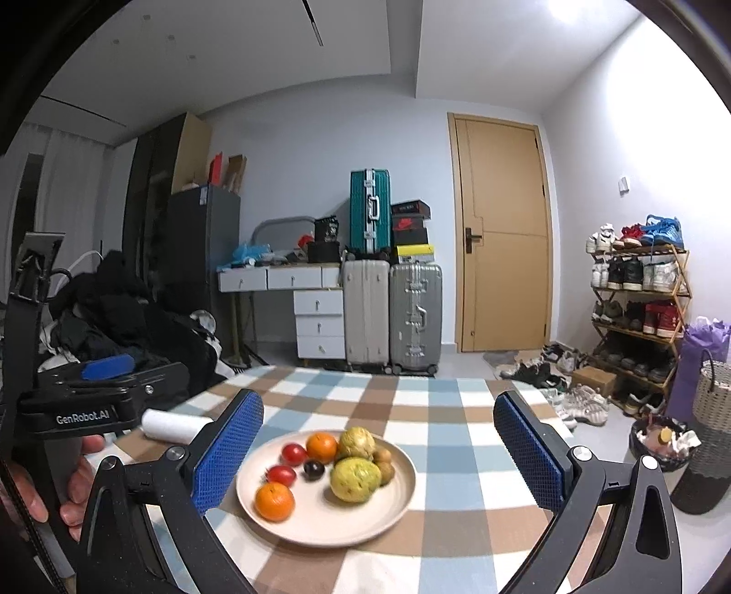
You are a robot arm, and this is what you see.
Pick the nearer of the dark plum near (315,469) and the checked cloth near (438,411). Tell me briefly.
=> Looks like the dark plum.
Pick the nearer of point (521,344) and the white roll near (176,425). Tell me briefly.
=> Looks like the white roll near (176,425).
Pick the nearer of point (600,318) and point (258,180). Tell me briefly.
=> Looks like point (600,318).
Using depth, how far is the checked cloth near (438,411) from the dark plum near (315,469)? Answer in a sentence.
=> I'd say 0.27 metres.
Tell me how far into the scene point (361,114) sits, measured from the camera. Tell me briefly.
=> Roughly 2.15 metres.
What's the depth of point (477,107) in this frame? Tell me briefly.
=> 2.08 metres, roughly.
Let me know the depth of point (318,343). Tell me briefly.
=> 1.99 metres, roughly.
